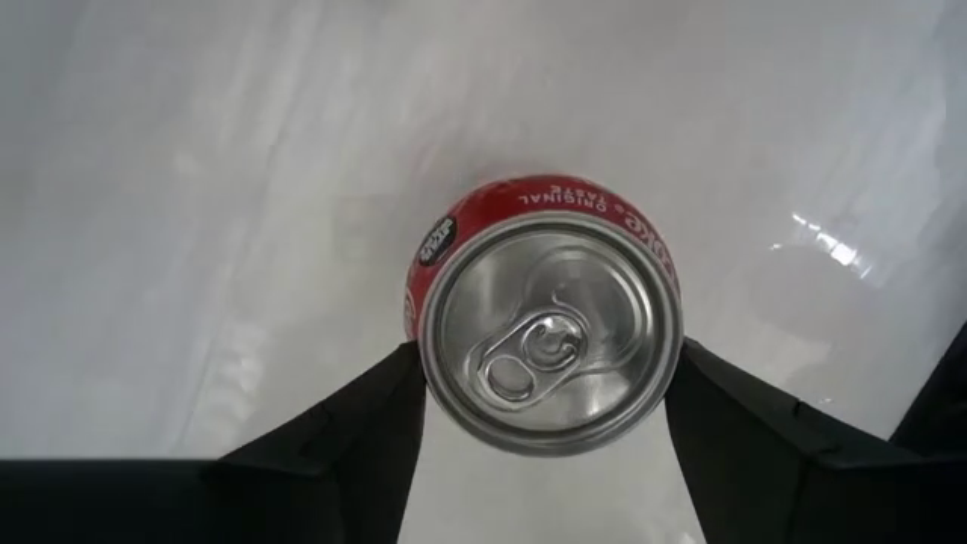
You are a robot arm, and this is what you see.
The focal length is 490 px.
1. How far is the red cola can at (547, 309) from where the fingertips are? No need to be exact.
Around 2 centimeters
